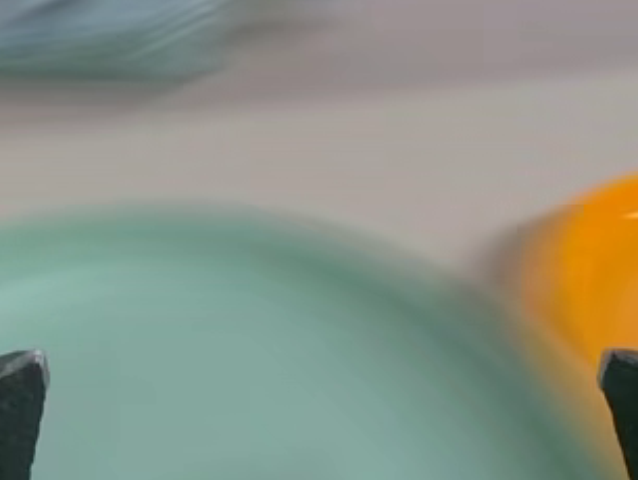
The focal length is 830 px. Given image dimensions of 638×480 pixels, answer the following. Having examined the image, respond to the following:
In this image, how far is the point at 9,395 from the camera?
0.087 metres

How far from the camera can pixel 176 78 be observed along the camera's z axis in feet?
1.167

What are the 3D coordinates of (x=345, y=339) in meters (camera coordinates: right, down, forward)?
(0.006, 0.026, 0.211)

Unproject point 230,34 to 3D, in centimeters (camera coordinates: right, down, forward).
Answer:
(-4.3, -9.8, 40.3)

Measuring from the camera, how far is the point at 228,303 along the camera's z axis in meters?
0.219

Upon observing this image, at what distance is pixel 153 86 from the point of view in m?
0.352

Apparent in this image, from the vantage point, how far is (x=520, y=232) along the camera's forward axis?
277mm

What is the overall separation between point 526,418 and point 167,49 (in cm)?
24.5

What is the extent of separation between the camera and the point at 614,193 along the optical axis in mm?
272

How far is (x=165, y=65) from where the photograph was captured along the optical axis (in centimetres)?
35.5

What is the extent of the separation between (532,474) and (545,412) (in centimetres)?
1.7

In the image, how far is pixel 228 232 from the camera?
0.241 meters

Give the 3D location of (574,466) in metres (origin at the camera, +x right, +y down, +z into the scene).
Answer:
(0.054, 0.048, 0.175)

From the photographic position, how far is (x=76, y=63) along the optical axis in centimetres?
34.8

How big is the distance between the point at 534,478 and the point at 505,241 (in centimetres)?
11.0
